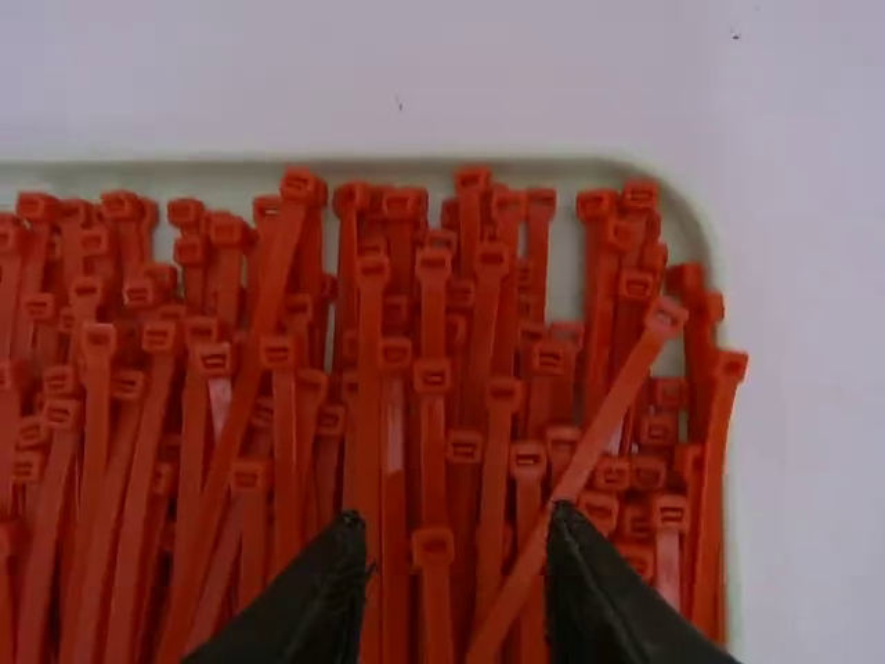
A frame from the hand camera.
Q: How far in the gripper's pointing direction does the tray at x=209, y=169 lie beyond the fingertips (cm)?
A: 9.5cm
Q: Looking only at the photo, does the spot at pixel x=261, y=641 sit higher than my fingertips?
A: no
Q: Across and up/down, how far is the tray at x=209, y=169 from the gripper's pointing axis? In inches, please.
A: left 2.9in, then up 1.9in
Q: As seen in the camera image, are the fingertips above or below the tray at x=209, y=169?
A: below
